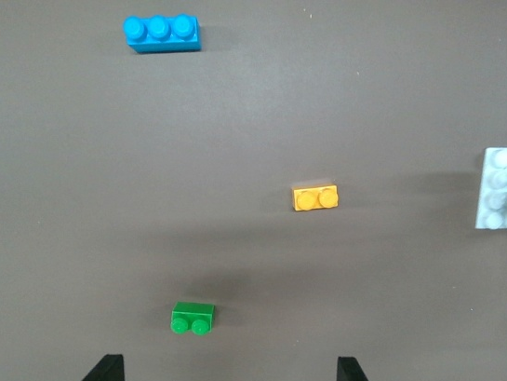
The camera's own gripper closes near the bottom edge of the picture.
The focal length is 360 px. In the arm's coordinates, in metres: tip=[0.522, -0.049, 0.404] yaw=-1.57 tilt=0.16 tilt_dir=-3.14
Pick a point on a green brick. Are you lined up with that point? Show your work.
Green brick: at (189, 316)
Going straight down, the gripper lands at: (247, 202)
Offset right in the picture ≈ -0.096 m
Offset up in the picture ≈ -0.171 m
Picture right, in the arm's axes = (cos(yaw), sin(yaw)) = (cos(-1.57), sin(-1.57)) = (0.001, -1.000)
Picture up, in the arm's axes = (-sin(yaw), cos(yaw)) = (1.000, 0.001)
Move = offset right * picture right + offset up * picture up = -0.096 * (0.001, -1.000) + (-0.171) * (1.000, 0.001) = (-0.171, 0.096) m
New position = tip + move = (0.522, -0.049) + (-0.171, 0.096) = (0.351, 0.047) m
Length of the move = sqrt((-0.171)^2 + 0.096^2) = 0.196 m
Lined up (within 0.02 m)? 0.196 >= 0.02, so no
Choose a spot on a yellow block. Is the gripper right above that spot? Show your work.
Yellow block: at (314, 197)
Going straight down, the gripper lands at: (247, 202)
Offset right in the picture ≈ 0.099 m
Offset up in the picture ≈ 0.012 m
Picture right, in the arm's axes = (cos(yaw), sin(yaw)) = (cos(-1.57), sin(-1.57)) = (0.001, -1.000)
Picture up, in the arm's axes = (-sin(yaw), cos(yaw)) = (1.000, 0.001)
Move = offset right * picture right + offset up * picture up = 0.099 * (0.001, -1.000) + 0.012 * (1.000, 0.001) = (0.012, -0.099) m
New position = tip + move = (0.522, -0.049) + (0.012, -0.099) = (0.534, -0.148) m
Length of the move = sqrt(0.012^2 + (-0.099)^2) = 0.100 m
Lined up (within 0.02 m)? 0.100 >= 0.02, so no
